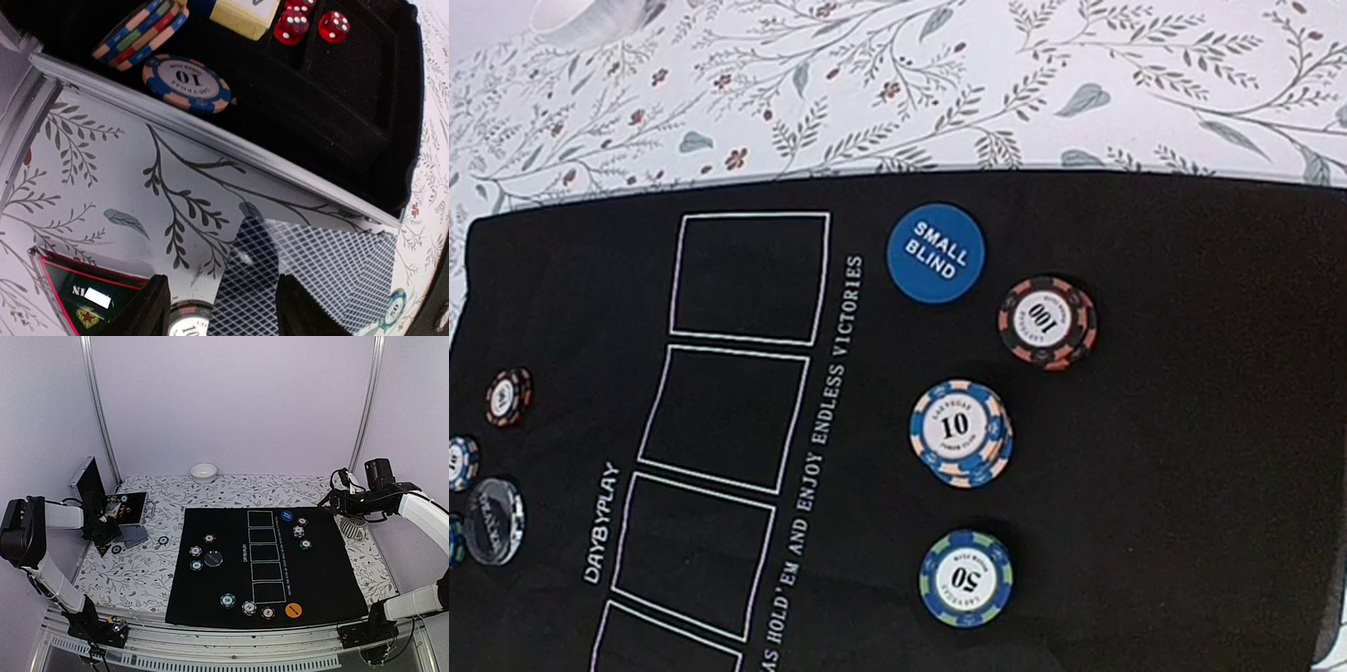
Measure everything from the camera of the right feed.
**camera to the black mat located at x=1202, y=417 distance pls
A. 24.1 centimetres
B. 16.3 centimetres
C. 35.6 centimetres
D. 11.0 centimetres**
A. 24.1 centimetres

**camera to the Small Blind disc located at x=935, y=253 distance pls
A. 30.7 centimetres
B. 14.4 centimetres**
A. 30.7 centimetres

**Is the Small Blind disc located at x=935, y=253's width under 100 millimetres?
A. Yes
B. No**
A. Yes

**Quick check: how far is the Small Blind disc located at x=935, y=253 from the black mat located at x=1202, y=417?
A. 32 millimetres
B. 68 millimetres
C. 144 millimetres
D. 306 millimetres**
C. 144 millimetres

